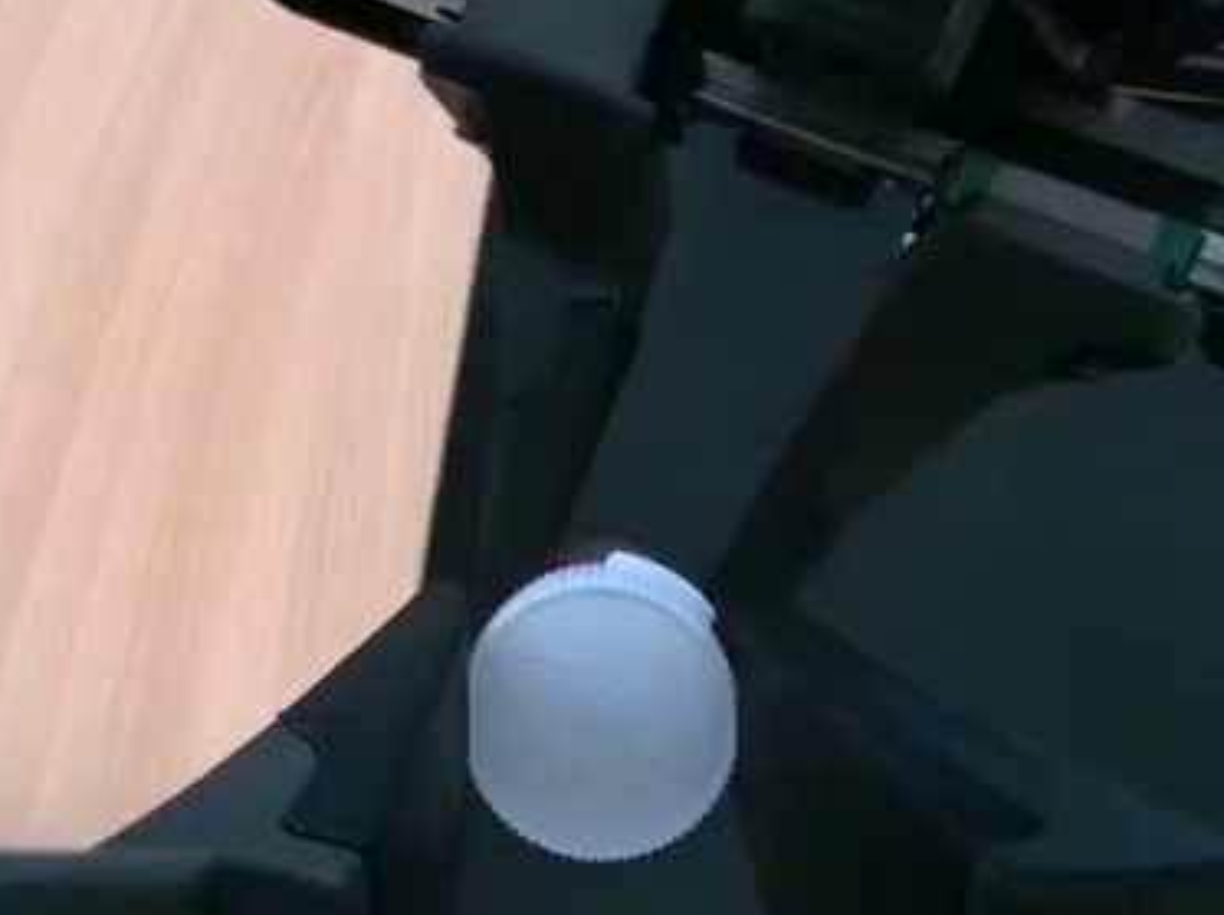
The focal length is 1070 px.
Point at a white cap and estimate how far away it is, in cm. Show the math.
Pixel: (598, 657)
Endpoints: (602, 562), (602, 860)
Span in pixels = 860 − 562 = 298 px
True span ≈ 2.6 cm
Distance from the camera = focal length × true span ÷ span in pixels = 1070 × 2.6 ÷ 298 = 9.3 cm
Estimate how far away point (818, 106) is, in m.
0.123
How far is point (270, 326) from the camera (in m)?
0.304
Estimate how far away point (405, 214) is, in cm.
32.0
